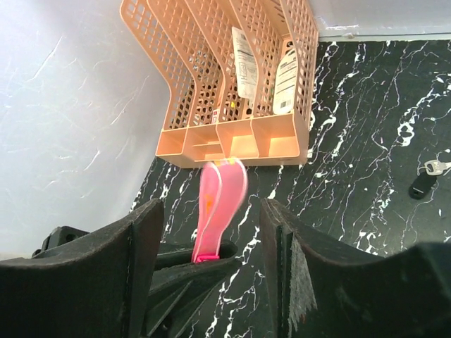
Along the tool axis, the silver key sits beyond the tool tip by 180 mm.
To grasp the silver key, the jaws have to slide right.
